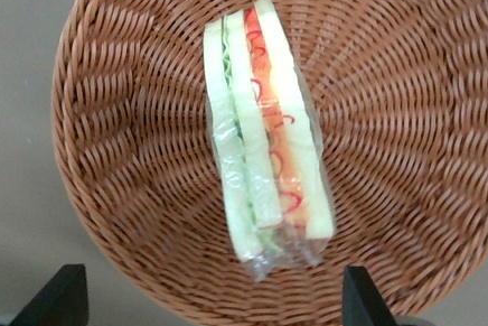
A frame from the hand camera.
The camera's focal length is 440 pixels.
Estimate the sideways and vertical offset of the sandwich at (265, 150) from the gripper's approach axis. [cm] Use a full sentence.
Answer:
The alignment correction needed for the sandwich at (265, 150) in the gripper's frame is 1.9 cm to the right and 3.8 cm up.
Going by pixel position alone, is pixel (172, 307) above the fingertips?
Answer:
No.
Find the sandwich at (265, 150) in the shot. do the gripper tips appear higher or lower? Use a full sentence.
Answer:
The gripper tips are lower in the shot.
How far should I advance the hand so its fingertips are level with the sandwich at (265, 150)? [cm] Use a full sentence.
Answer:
Moving straight along its axis, the tool tip reaches the level of the sandwich at (265, 150) after 4.0 cm.
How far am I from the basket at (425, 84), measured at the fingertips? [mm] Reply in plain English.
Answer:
Straight-line range from the fingertips to the basket at (425, 84): 197 mm.
